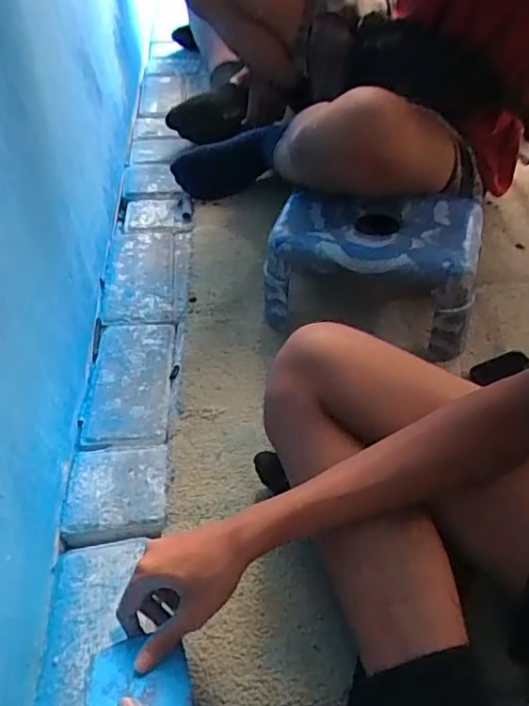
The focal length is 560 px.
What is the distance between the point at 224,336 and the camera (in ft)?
2.606

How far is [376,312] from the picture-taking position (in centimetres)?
78.2

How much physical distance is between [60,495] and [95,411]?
12.3cm

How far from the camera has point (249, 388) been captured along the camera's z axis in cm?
72.6

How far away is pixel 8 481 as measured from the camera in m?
0.533

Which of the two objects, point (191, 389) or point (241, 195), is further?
point (241, 195)

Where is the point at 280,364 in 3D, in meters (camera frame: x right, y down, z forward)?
(0.016, 0.011, 0.534)

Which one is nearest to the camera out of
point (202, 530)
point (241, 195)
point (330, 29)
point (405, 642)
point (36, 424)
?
point (405, 642)

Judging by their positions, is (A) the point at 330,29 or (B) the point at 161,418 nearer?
(B) the point at 161,418

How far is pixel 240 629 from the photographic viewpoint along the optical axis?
0.530 m

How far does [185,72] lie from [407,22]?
2.519 feet

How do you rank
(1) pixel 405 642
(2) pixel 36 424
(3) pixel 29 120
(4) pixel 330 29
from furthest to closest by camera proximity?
(4) pixel 330 29 → (3) pixel 29 120 → (2) pixel 36 424 → (1) pixel 405 642

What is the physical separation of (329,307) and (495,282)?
26.1 centimetres

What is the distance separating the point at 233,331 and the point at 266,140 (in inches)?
15.24

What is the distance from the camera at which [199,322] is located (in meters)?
0.820

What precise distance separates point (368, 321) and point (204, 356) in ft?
0.764

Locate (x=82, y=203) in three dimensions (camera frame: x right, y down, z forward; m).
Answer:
(-0.275, -0.226, 0.853)

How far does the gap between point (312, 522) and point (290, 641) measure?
147 millimetres

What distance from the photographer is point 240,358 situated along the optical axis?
2.516 ft

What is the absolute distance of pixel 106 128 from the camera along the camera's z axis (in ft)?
3.395

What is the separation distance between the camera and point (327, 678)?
496mm

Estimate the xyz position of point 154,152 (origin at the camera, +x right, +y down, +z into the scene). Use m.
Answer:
(-0.221, -0.405, 1.139)
